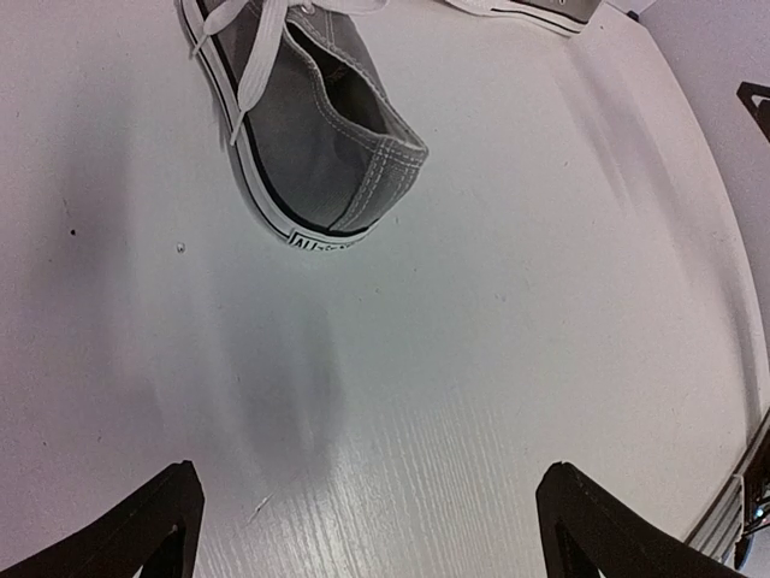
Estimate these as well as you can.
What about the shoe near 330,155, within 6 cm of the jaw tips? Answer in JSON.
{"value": false}

